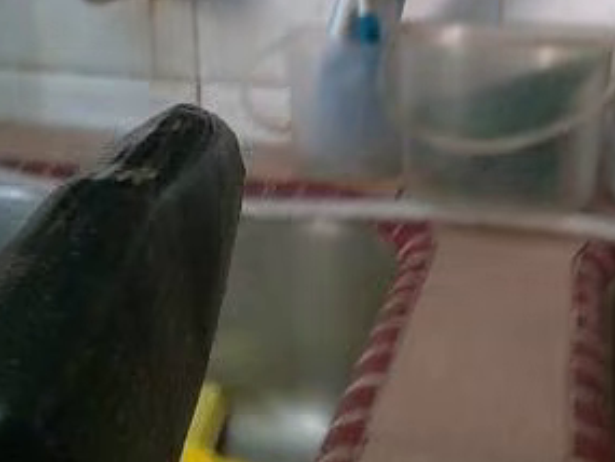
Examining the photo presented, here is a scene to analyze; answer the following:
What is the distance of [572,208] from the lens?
1.331 ft

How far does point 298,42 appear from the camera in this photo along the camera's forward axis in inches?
18.60

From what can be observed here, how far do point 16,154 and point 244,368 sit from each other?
0.189 m

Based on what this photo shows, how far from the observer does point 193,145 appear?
0.091m

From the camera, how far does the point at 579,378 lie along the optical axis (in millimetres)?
306

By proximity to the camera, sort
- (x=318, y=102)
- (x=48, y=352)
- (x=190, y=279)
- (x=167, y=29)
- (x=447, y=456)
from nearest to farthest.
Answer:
(x=48, y=352), (x=190, y=279), (x=447, y=456), (x=318, y=102), (x=167, y=29)

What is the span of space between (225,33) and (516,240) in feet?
0.773

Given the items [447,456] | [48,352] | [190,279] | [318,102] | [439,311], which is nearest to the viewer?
[48,352]

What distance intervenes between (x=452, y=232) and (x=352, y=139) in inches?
3.37

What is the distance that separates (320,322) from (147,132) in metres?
0.385

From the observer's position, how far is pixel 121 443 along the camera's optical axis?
71mm

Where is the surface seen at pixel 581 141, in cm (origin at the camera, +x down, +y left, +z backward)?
(-4.1, -12.7, -39.2)

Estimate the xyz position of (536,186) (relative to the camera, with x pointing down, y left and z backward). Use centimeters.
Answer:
(-2.0, -10.7, -39.8)

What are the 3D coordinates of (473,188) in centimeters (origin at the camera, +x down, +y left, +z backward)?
(-2.0, -7.8, -40.6)

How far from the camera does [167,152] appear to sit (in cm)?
8.7

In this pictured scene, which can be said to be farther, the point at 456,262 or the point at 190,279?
the point at 456,262

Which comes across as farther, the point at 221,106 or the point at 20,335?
the point at 221,106

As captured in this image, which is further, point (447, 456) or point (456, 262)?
point (456, 262)

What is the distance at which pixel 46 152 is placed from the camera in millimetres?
547

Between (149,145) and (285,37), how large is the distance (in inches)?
15.99

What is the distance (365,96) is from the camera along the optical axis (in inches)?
18.09

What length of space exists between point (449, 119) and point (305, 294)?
13.1 centimetres

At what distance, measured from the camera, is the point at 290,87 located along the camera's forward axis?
48.3 cm
